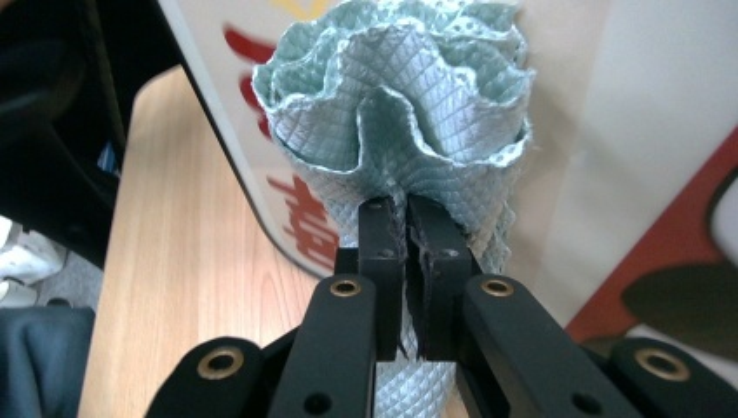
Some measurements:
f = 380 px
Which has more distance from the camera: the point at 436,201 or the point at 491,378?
point at 436,201
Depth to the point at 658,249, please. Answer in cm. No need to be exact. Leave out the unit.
8
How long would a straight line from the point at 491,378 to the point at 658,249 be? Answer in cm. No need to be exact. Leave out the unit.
5
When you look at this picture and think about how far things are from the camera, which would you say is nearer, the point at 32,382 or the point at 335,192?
point at 335,192
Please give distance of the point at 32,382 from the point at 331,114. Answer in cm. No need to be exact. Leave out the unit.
28
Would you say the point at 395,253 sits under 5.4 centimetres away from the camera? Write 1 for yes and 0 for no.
0
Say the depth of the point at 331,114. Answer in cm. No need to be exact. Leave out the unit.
8
